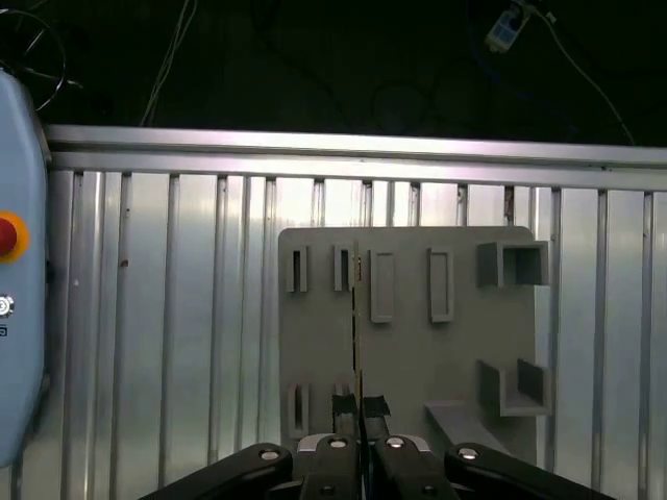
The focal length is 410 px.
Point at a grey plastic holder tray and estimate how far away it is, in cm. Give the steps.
Position in the image: (431, 325)
Edge pixels: (281, 345), (534, 343)
Apparent size = sqrt((534 - 281)^2 + (345 - 343)^2) = 253 px
Real size: about 20.7 cm
Distance = focal length * real size / apparent size = 410 * 20.7 / 253 = 33.5 cm
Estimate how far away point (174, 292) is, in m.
0.341
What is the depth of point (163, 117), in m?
1.173
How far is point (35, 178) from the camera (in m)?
0.298
